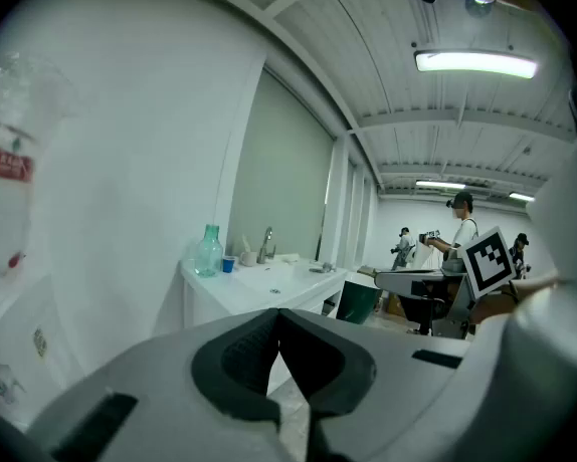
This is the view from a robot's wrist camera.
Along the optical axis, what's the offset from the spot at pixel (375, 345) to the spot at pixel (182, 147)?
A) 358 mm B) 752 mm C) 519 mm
C) 519 mm
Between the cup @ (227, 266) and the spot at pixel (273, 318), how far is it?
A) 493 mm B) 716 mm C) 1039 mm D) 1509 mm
B) 716 mm
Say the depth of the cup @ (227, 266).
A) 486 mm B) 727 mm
B) 727 mm
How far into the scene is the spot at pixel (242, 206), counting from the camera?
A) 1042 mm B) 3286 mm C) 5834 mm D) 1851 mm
A) 1042 mm
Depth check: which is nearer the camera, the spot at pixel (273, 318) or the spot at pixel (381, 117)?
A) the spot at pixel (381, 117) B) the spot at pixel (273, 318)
B) the spot at pixel (273, 318)
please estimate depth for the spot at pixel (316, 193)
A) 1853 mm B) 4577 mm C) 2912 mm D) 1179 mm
A) 1853 mm
